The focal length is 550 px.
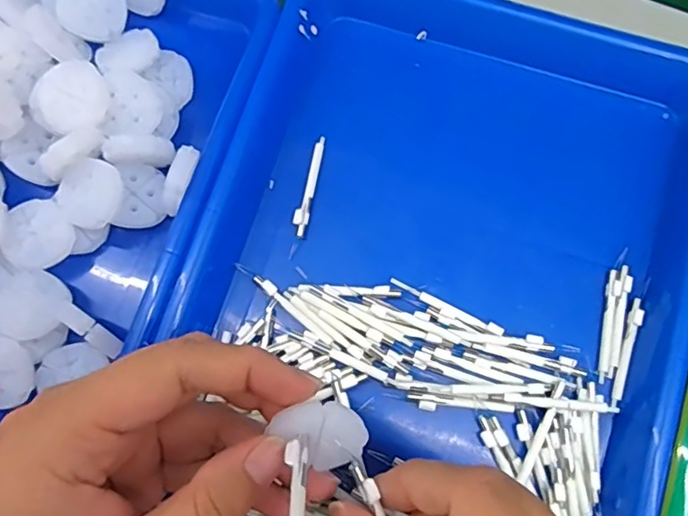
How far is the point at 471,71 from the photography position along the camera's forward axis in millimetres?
331

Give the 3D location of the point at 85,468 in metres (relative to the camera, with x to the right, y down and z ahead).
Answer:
(-0.079, 0.065, 0.167)

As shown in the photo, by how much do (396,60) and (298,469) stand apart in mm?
244

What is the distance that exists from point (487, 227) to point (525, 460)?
12.6 cm

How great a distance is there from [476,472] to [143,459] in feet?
0.411

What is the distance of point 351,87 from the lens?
1.070ft

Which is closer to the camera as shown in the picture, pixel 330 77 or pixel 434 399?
pixel 434 399

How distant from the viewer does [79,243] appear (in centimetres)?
30.2

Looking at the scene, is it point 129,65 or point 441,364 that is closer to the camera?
point 441,364

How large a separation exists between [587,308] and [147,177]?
0.249m

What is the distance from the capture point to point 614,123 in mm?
319

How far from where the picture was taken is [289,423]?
194 millimetres

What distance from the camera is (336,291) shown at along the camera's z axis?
0.948 ft

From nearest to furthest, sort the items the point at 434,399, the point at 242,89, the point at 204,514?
the point at 204,514
the point at 434,399
the point at 242,89

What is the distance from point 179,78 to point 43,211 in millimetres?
105

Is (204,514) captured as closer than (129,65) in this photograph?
Yes

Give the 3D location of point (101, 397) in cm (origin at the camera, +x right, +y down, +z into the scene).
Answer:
(-7.7, 4.4, 17.4)

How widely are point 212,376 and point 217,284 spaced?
0.387 feet

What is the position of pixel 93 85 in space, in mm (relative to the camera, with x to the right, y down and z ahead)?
(-128, -87, 297)

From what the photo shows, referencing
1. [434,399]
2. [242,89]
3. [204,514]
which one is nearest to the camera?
[204,514]

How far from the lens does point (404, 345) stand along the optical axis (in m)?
0.281

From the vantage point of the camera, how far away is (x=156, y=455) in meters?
0.211

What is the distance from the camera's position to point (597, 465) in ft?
0.842
